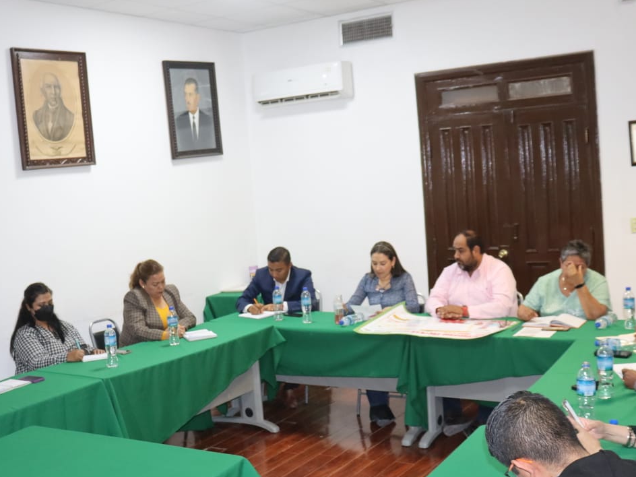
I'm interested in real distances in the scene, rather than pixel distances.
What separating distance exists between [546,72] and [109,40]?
3.47 meters

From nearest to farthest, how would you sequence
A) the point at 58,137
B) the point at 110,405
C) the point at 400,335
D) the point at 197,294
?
the point at 110,405 < the point at 400,335 < the point at 58,137 < the point at 197,294

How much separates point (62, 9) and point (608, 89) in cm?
417

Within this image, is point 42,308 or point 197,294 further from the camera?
point 197,294

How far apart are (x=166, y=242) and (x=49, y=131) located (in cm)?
147

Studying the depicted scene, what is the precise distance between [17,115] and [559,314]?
12.8 feet

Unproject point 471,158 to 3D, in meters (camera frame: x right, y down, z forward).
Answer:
(1.28, -0.67, 6.65)

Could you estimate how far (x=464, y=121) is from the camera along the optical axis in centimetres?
664

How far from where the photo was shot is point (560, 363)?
3.89 m

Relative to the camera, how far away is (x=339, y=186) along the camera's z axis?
23.7 ft

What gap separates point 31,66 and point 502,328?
147 inches

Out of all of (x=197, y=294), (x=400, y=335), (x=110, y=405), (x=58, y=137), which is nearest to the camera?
(x=110, y=405)

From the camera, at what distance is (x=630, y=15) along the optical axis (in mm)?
5934

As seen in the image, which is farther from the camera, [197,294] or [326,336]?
[197,294]

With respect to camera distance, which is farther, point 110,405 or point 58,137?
point 58,137

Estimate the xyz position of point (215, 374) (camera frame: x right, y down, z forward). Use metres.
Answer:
(-0.64, 0.85, 4.82)

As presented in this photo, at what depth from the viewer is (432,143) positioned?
680 cm

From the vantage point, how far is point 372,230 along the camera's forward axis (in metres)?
7.11

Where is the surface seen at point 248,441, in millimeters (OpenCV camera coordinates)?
(-461, 1353, 5124)

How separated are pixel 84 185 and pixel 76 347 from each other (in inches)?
62.8

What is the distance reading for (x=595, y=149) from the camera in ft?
20.2

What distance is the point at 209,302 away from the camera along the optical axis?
23.0 ft

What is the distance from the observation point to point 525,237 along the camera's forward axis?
6.47 meters
